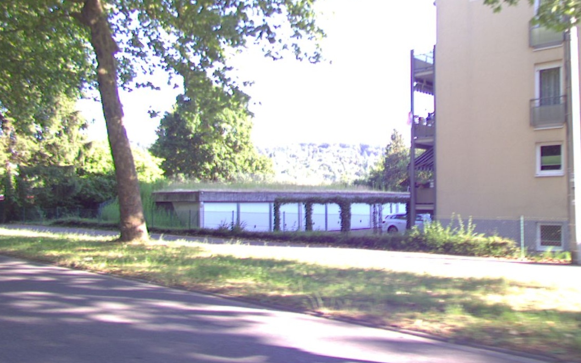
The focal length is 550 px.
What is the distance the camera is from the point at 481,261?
520 inches

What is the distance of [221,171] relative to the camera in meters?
65.2

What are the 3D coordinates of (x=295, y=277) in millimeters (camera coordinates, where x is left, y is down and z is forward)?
(-110, 1633, 9541)

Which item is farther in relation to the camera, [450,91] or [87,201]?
[87,201]

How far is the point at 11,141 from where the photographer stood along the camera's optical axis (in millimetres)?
41176

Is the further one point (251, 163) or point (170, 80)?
point (251, 163)

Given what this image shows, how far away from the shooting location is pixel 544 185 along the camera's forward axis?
18.2m

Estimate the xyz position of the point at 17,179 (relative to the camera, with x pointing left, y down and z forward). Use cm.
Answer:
(1713, -12, 3669)

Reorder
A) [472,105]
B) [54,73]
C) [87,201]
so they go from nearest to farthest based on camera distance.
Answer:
[472,105]
[54,73]
[87,201]

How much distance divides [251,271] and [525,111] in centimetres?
1346

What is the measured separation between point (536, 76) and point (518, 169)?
324 centimetres

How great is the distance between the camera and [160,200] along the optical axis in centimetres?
3550

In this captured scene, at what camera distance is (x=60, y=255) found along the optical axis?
43.7 ft

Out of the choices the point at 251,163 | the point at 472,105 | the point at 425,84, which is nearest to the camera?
the point at 472,105

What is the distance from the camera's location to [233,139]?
57194mm

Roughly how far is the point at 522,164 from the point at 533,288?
11.8m

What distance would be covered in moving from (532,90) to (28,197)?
107 feet

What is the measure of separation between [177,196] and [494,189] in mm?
20478

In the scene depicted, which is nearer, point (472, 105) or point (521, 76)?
point (521, 76)

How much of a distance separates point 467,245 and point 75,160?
35.1 m

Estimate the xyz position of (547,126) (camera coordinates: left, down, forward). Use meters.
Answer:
(-8.92, -1.88, 18.25)

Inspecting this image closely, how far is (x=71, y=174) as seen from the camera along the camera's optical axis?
41265 mm

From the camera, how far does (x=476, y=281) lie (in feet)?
28.9
